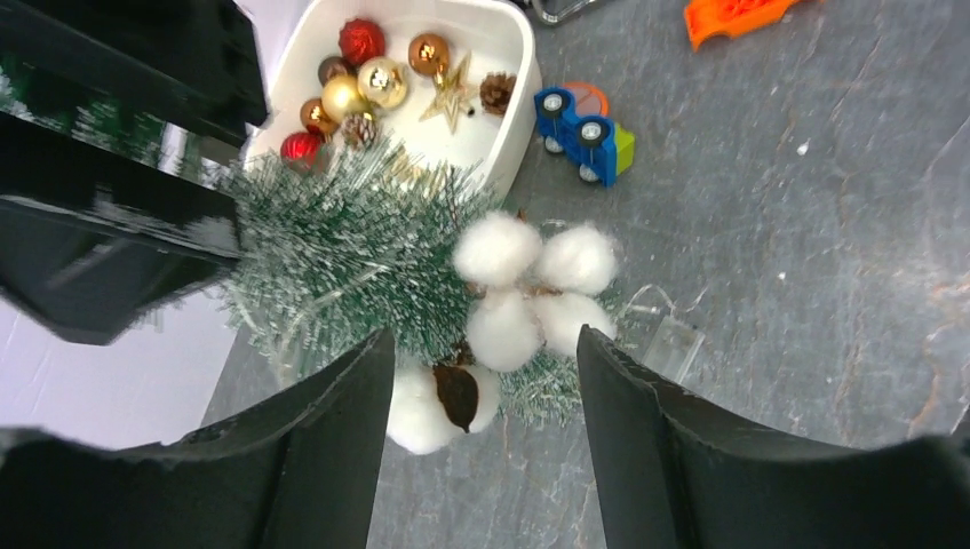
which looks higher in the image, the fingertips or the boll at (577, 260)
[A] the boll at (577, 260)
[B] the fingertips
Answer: A
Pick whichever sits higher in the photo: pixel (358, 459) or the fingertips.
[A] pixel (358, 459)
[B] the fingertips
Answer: B
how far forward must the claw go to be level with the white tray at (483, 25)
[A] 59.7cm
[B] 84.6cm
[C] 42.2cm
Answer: C
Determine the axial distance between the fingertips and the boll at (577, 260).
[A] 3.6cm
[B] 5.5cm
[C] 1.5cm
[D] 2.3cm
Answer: B
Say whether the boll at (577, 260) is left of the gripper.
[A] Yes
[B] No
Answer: B
